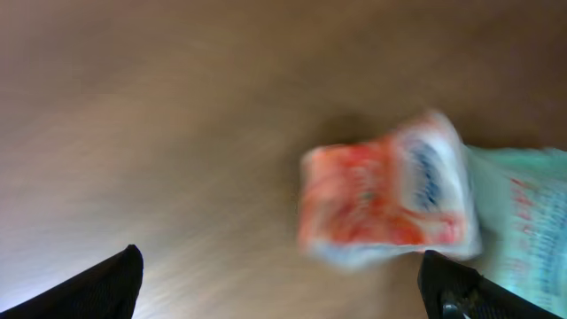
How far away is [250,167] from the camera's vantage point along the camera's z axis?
0.19 m

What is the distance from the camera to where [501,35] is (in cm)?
18.9

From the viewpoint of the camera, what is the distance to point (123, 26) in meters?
0.21

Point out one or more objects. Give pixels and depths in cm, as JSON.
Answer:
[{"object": "blurred orange-and-white packet", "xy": [385, 204], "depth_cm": 15.1}]

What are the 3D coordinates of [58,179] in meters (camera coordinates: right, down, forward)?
(-0.149, 0.014, 0.190)

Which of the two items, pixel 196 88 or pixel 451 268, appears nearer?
pixel 451 268

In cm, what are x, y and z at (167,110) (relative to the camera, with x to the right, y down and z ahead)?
(-7.6, -3.3, 19.4)

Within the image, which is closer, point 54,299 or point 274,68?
point 54,299

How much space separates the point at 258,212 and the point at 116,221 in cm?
9.2

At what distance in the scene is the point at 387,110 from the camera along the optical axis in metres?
0.19

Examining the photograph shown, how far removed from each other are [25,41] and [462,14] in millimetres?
309

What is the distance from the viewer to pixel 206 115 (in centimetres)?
19.2

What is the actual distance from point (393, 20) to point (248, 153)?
134 mm

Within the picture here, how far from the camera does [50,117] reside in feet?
0.65

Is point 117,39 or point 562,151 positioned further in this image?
point 117,39

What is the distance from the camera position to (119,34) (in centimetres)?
20.5

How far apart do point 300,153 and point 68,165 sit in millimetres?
156

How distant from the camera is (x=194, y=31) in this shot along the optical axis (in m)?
0.20
